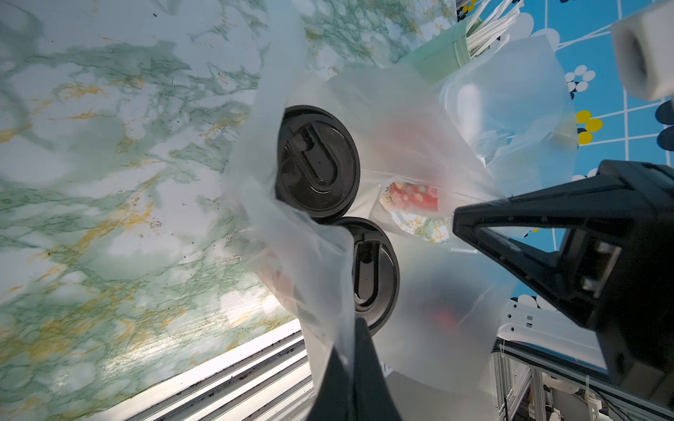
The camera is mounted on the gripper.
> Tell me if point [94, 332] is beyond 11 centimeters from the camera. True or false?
True
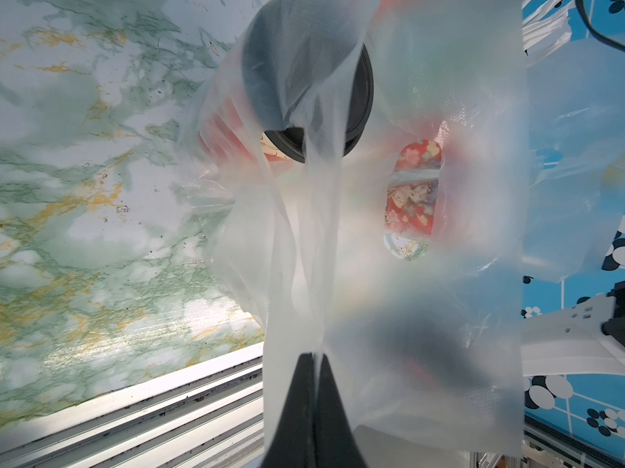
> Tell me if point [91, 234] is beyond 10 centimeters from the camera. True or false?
True
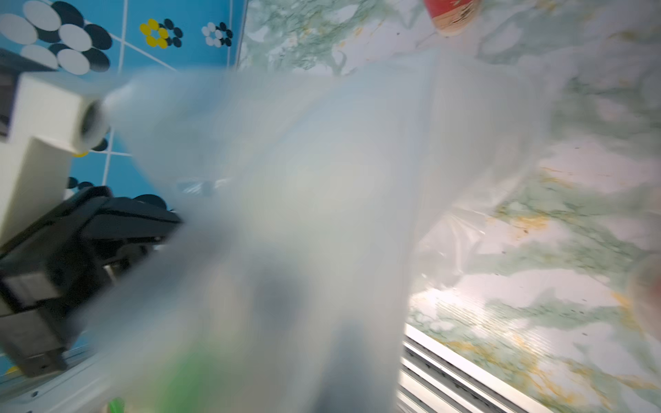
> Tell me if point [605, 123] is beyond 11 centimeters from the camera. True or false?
True
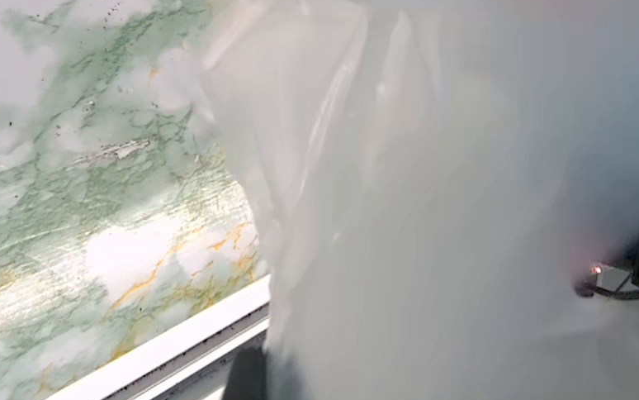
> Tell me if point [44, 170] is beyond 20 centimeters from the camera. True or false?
True
